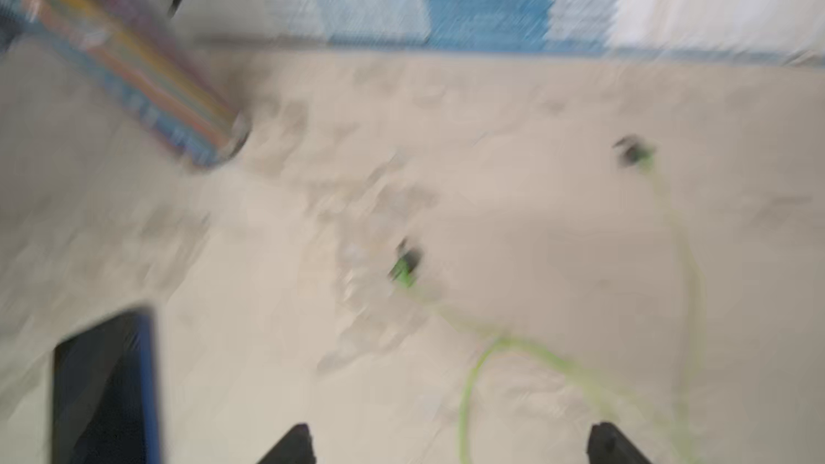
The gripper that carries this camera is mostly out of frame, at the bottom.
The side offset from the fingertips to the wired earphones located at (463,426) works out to 6 mm to the right.
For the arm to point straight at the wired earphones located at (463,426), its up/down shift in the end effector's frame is 138 mm down.
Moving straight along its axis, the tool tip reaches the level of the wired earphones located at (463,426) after 116 mm.
